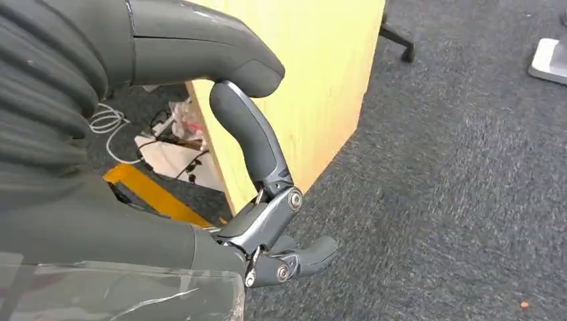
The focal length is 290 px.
Seen from the camera, the grey carpet seen at (454, 201) lies at a depth of 781 mm.
Looking through the camera, the point at (424, 303) is about 639 mm away.
The distance from the camera to the point at (434, 184) is 815 mm.
The camera sees the point at (512, 180) at a depth of 809 mm.
In this image, the depth of the point at (131, 157) is roughly 914 mm.
